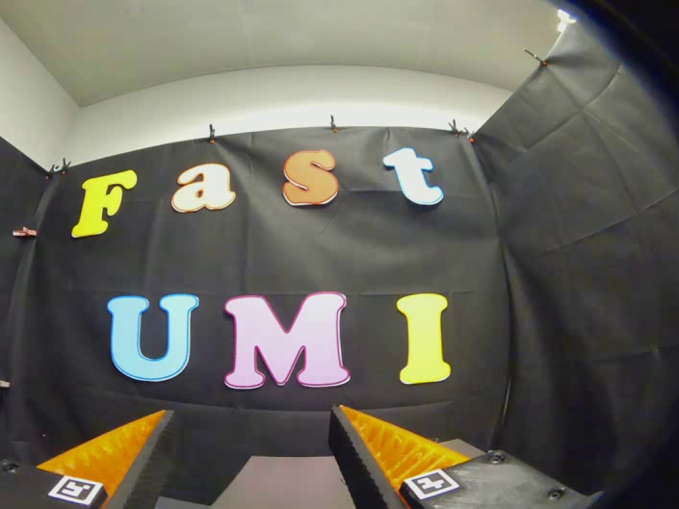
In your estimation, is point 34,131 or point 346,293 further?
point 34,131

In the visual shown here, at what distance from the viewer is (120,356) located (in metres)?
0.720

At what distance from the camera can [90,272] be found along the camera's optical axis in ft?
2.691

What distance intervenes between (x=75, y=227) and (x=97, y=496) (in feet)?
4.178

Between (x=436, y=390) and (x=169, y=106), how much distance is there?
2.312 meters

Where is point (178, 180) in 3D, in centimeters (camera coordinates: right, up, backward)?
(-56.8, 32.7, -101.9)

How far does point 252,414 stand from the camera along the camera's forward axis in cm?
71.3

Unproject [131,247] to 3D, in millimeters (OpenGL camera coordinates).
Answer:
(-678, 39, -880)

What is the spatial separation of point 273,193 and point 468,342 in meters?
0.815

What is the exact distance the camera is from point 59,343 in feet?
2.273

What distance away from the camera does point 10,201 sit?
0.722 m

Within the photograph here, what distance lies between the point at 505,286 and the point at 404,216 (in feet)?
1.401

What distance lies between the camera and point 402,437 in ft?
0.348

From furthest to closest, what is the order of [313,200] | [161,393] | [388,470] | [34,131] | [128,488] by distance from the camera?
[34,131], [313,200], [161,393], [388,470], [128,488]

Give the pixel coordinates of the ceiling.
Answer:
[255, 27]

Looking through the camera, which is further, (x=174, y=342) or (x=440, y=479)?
(x=174, y=342)

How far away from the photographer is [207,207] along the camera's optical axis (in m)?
0.976

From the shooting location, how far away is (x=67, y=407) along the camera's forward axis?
1.977 ft
